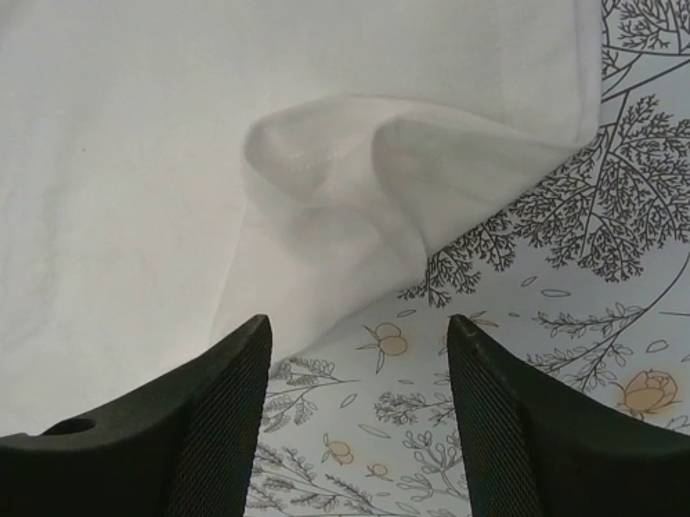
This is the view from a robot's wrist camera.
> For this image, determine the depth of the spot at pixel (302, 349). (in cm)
About 22.1 cm.
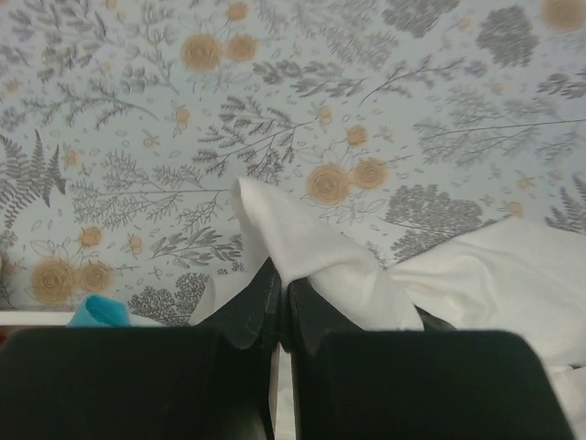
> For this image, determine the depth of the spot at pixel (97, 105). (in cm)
About 35.2 cm.
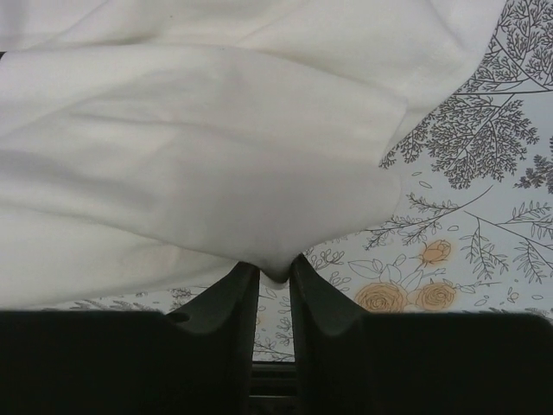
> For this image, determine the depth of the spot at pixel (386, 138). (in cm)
About 17.8 cm.
